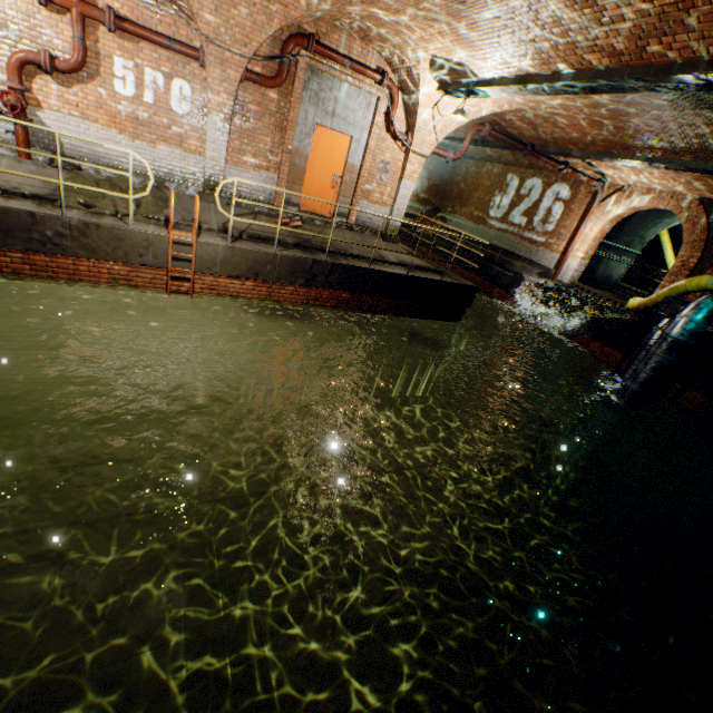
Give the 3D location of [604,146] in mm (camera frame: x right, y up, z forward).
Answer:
(6779, 5743, 9750)

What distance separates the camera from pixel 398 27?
7.13 metres

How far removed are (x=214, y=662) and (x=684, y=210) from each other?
18.0m

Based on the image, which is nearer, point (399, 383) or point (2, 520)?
point (2, 520)

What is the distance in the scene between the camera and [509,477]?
39.2 ft

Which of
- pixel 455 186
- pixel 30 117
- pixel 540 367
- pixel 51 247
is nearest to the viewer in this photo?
pixel 51 247

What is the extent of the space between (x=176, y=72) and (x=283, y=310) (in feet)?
17.7

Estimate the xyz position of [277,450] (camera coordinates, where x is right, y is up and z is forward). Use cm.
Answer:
(-211, -253, 959)

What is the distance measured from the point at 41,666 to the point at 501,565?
9.08 meters

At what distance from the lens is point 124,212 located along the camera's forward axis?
715cm

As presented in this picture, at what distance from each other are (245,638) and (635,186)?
18.3m

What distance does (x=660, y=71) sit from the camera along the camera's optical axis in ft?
15.8

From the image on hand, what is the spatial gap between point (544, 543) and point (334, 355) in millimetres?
7884

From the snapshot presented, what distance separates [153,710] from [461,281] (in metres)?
11.6

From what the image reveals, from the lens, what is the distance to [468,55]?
6926 millimetres

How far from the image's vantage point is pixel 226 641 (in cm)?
593

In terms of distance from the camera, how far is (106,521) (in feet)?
23.1

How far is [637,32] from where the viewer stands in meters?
4.56

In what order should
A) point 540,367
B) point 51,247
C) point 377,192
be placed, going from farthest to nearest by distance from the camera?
point 540,367 > point 377,192 > point 51,247

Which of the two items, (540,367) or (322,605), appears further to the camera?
(540,367)

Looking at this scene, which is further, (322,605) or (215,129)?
(215,129)

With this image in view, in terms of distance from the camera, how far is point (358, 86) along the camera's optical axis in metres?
8.87

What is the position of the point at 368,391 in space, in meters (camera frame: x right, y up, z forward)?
(0.39, -1.16, 11.74)
